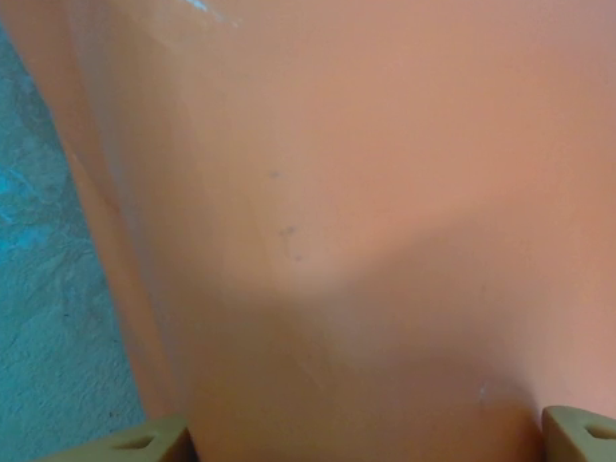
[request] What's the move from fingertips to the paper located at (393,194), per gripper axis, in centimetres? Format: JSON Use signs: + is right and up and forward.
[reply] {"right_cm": 0.4, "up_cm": 4.5, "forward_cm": 0.2}
